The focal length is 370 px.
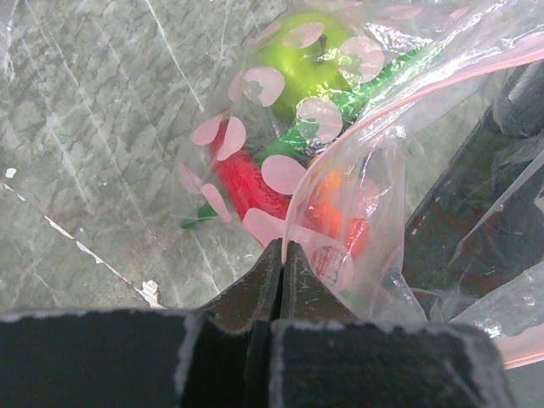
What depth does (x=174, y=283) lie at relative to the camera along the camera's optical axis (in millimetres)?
280

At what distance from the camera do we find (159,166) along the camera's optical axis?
0.29 metres

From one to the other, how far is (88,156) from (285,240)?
0.20 meters

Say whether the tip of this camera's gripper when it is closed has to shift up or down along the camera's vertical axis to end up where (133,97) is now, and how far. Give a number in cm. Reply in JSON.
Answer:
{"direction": "up", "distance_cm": 10.0}

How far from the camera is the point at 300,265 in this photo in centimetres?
11.2

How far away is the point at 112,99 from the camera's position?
11.29 inches

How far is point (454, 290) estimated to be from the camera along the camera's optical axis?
31.4cm

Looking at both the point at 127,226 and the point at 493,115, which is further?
the point at 493,115

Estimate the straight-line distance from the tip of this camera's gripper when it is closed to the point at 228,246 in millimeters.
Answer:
147

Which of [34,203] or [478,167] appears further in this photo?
[478,167]

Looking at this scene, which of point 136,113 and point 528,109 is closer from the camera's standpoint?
point 136,113

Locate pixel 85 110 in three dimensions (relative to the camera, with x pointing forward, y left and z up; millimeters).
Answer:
(283, 137, 69)

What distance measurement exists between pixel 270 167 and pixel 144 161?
5.34 inches

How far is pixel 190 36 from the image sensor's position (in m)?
0.30

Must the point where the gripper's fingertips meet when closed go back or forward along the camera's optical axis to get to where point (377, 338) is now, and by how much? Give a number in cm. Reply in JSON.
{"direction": "back", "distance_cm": 11.7}

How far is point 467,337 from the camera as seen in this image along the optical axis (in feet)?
0.10

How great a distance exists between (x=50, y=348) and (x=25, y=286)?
0.28 m

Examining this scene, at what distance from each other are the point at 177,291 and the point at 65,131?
14.3 centimetres

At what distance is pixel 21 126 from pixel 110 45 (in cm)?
8.7

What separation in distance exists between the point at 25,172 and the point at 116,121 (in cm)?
7.0

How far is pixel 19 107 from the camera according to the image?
276 millimetres

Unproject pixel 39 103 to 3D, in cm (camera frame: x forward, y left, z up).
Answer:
(27.8, 16.7, 7.3)

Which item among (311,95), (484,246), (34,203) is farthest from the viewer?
(484,246)

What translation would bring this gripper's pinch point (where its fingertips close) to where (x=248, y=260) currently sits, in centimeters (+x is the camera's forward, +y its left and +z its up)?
(14.2, 2.5, -2.6)

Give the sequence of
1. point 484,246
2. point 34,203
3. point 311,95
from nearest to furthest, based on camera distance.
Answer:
point 311,95
point 34,203
point 484,246

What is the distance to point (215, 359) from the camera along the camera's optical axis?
1.68 inches

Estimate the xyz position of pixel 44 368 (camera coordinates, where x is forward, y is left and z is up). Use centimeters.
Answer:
(3.2, 1.9, -1.4)
